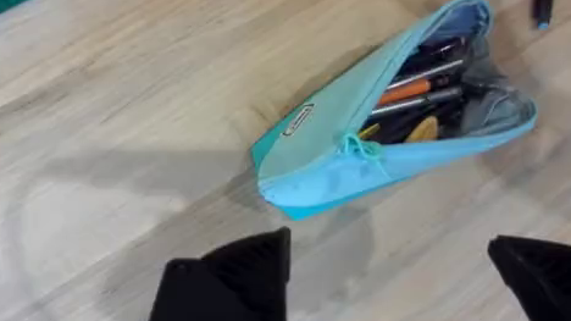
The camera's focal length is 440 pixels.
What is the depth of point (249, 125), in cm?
38.4
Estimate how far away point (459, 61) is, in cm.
38.9
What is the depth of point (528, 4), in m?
0.452
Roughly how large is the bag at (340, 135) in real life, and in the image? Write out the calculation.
Real span ≈ 22.7 cm
Edge pixels: (257, 174), (493, 65)
Apparent span = √((493 − 257)² + (174 − 65)²) = 260 px
